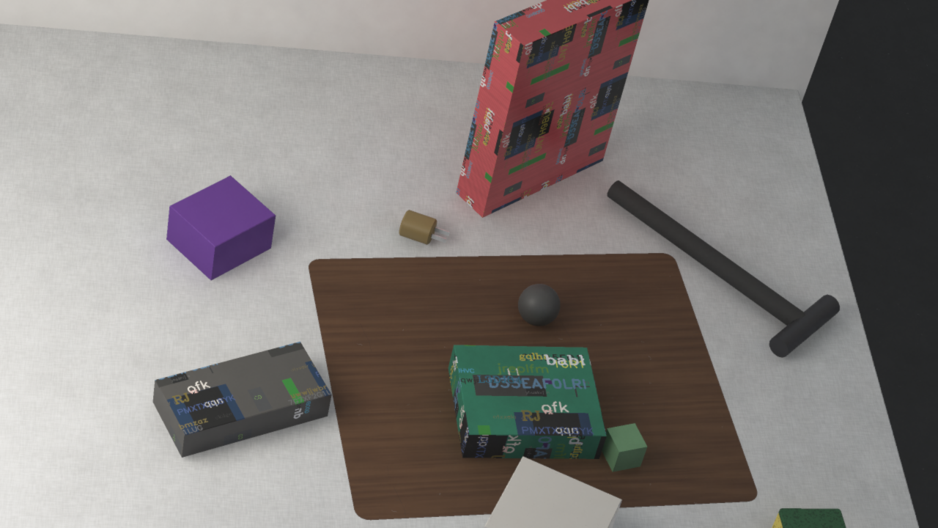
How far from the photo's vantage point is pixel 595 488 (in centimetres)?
224.1

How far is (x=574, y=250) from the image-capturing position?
2.569 meters

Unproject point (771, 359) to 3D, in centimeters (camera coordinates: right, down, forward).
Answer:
(35.5, 11.2, 249.4)

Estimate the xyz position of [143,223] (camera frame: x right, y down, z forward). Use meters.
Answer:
(-0.380, -0.047, 2.478)

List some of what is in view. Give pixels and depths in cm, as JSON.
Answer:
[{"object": "cube", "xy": [623, 447], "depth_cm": 231.2}]

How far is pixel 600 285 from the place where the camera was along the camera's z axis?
2.533 meters

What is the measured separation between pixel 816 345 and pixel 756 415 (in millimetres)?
149

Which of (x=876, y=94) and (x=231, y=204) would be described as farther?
(x=876, y=94)

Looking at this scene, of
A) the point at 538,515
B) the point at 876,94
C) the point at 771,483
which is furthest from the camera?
the point at 876,94

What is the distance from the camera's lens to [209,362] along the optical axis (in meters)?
2.344

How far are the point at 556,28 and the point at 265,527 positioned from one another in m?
0.664

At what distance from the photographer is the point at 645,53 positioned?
2.799m

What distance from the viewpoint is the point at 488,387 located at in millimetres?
2332

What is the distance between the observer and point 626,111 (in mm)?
2771

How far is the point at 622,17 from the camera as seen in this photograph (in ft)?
8.193

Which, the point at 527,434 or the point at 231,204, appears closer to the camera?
the point at 527,434

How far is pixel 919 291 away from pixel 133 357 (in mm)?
1803

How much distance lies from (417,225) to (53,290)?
43.3cm
